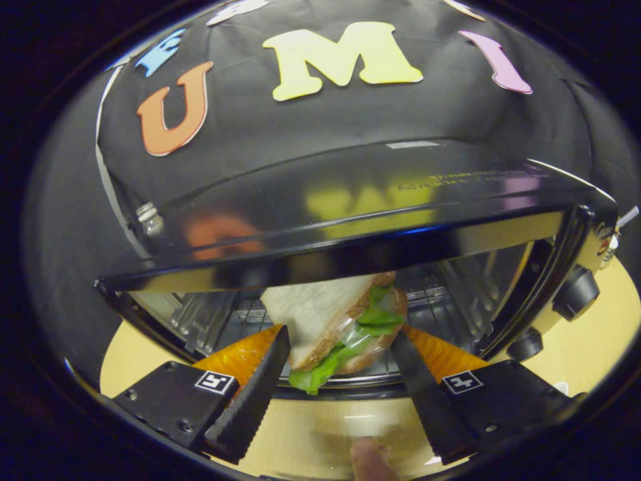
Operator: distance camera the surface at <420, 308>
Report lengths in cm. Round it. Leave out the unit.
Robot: 19
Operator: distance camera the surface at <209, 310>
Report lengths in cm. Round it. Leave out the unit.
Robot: 19
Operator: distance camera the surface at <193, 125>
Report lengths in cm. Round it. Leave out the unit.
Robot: 41
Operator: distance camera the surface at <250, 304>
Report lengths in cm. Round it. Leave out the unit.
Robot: 25
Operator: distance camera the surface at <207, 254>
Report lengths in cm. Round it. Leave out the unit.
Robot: 8
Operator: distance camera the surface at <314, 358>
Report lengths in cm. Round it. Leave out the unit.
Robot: 12
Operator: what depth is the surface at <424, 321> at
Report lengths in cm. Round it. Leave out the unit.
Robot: 18
